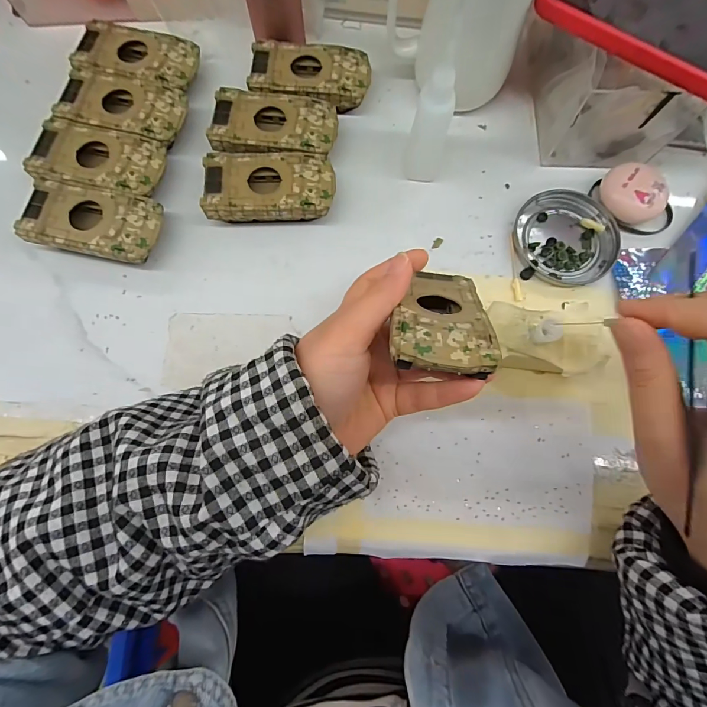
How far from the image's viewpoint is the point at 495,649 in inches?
12.30

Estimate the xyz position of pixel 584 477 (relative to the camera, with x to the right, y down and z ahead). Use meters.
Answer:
(0.157, 0.084, 0.263)

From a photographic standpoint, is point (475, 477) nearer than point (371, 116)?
Yes

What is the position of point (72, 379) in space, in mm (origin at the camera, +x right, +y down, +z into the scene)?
(-200, 18, 276)

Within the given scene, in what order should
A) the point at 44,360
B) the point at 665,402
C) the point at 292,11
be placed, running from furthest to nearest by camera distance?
the point at 292,11
the point at 44,360
the point at 665,402

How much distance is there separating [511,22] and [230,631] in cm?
45.8

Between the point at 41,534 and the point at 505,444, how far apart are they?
266mm

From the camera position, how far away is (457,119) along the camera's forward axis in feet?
1.103

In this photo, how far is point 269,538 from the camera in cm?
17.1

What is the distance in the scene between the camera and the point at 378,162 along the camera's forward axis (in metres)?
0.328

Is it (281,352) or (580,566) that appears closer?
(281,352)

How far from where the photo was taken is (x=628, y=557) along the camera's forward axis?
0.212 meters

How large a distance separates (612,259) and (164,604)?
0.374m

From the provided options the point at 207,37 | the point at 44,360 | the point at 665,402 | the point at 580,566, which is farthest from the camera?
the point at 207,37

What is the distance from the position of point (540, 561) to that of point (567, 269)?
212 millimetres

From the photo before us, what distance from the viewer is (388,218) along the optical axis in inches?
12.49

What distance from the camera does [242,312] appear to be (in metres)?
0.292

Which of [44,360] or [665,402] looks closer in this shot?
[665,402]

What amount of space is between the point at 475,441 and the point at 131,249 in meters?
0.279

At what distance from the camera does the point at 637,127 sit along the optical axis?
0.285 meters

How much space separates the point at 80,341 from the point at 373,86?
319 mm

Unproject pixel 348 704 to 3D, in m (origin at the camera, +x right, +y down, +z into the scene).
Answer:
(-0.003, 0.204, 0.225)

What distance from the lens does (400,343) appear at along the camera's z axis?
0.576 feet
